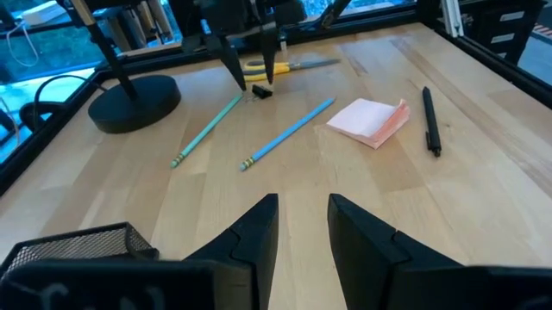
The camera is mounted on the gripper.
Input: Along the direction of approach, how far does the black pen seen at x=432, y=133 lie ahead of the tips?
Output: 215 mm.
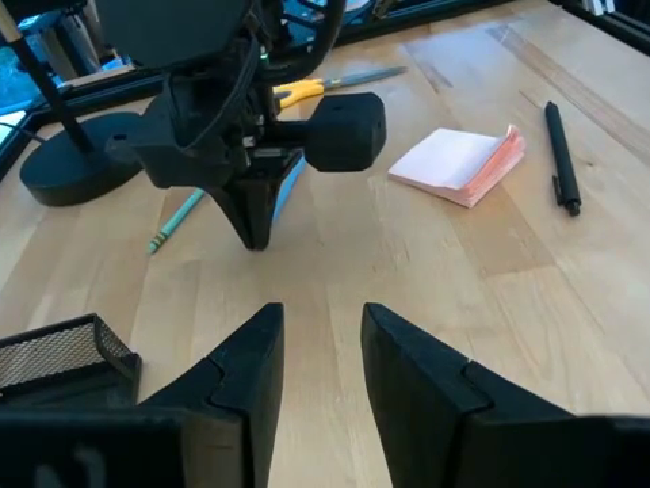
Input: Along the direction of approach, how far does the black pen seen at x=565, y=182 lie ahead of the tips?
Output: 204 mm.
